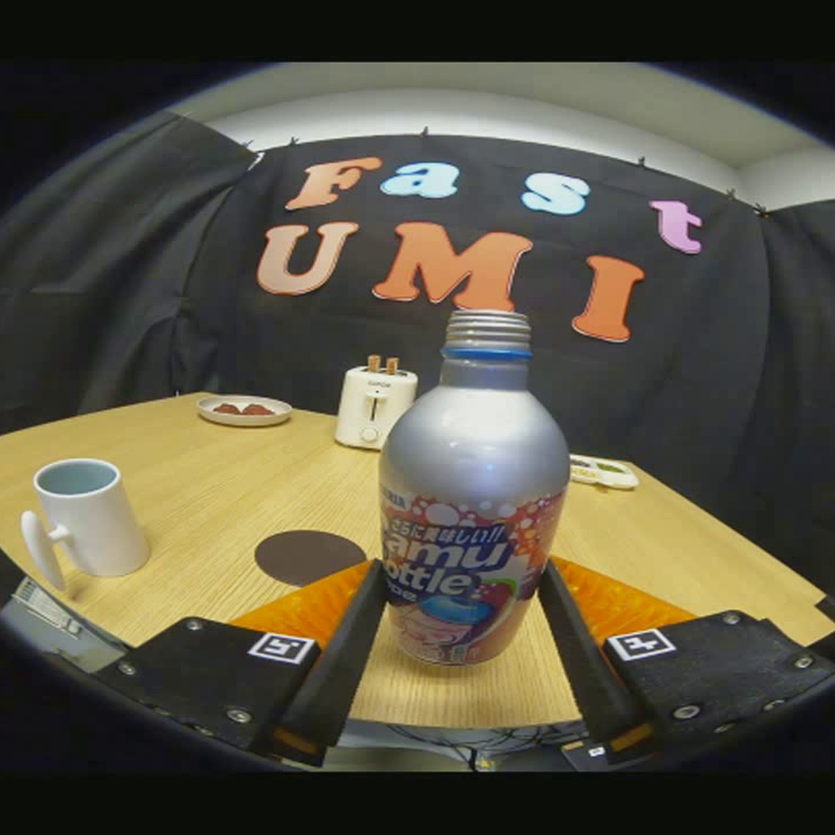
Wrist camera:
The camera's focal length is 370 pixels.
Operator: Horizontal position check: is the dark round coaster at <311, 558> right or left of the silver bottle in the image?
1: left
2: right
Robot: 1
Operator: To reach the dark round coaster at <311, 558>, which is stationary, would the silver bottle move closer to the camera or farther from the camera?
1: closer
2: farther
Robot: 2
Operator: To get to the white toaster, which way along the depth axis does the silver bottle move, closer to the camera or farther from it?
1: closer
2: farther
Robot: 2
Operator: Say whether the dark round coaster at <311, 558> appears up or down from the white toaster in the image.
1: up
2: down
Robot: 2
Operator: is the silver bottle more than 13 cm across
1: No
2: Yes
Robot: 1
